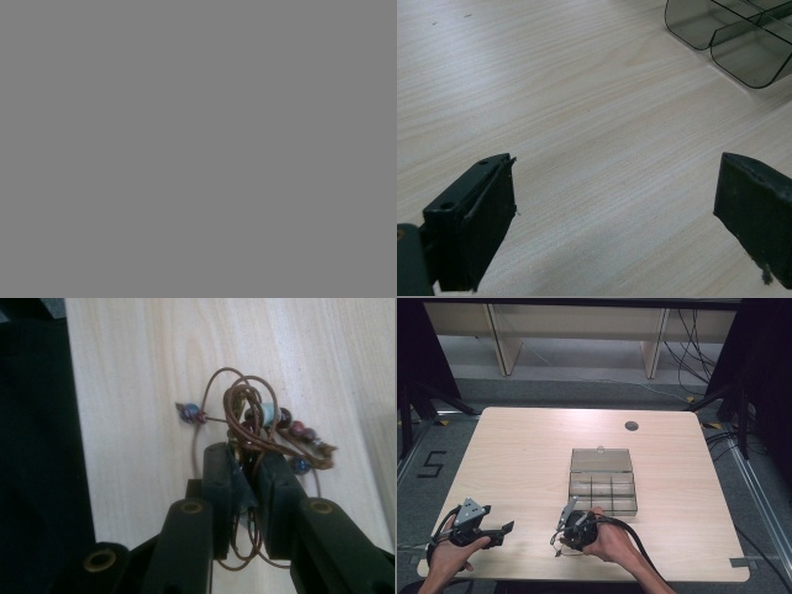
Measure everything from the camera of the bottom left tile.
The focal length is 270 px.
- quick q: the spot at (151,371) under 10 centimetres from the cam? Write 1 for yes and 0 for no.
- 0
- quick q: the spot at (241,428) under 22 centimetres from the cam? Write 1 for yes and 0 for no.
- 1
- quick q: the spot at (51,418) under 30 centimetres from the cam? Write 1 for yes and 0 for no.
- 1
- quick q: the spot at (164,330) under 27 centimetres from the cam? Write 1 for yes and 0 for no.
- 1
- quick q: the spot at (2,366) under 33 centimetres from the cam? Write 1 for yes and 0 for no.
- 1
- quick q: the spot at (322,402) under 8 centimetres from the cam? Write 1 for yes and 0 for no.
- 0
